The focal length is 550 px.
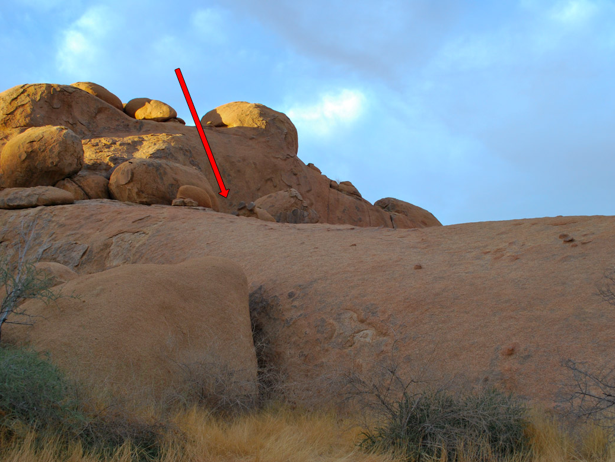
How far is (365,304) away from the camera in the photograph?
5642 millimetres

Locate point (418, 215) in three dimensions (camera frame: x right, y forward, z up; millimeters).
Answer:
(5690, 28020, 806)

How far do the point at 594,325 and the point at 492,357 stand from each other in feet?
2.85

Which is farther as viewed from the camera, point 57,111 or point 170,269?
point 57,111

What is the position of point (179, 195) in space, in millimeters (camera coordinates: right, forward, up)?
(-3299, 14157, 913)

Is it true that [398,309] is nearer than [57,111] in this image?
Yes

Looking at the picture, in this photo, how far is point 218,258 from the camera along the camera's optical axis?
635cm

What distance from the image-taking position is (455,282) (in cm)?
561

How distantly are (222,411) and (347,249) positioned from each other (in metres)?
3.52

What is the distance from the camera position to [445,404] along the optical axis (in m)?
3.74

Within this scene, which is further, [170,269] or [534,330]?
[170,269]

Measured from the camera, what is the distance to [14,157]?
1534 cm

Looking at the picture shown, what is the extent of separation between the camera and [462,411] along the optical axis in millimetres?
3628

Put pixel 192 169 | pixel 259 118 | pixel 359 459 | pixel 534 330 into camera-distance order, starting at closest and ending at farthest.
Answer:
pixel 359 459
pixel 534 330
pixel 192 169
pixel 259 118

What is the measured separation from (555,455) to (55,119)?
20.9 metres

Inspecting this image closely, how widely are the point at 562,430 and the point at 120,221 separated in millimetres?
9216

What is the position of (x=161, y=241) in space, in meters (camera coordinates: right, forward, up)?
(-2.50, 9.40, -0.19)

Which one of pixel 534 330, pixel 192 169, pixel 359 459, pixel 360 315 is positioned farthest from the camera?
pixel 192 169

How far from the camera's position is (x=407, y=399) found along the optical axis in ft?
12.5

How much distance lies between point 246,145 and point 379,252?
17.8 meters

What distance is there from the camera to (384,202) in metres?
28.3

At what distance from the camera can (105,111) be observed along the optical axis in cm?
2229

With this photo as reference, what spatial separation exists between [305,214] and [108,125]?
9.84m
